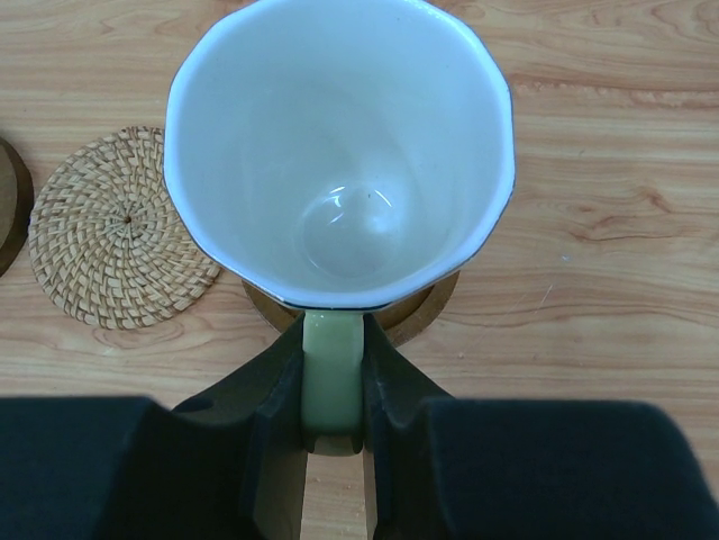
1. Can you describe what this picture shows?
A dark gripper holds a mug with a white inside and a green handle above a wood-grain surface, with a woven coaster to the left and brown round pieces partly in view.
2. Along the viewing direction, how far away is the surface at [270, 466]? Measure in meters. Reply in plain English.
Roughly 0.062 m from the viewpoint.
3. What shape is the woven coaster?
It is round and flat.
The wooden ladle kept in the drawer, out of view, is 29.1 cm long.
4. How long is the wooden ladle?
29.1 cm
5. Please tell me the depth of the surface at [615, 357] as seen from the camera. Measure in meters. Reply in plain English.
0.208 m.
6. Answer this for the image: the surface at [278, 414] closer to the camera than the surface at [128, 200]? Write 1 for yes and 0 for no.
1
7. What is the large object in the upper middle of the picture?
It is a mug.
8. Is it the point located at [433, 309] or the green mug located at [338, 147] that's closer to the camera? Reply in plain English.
The green mug, it seems.
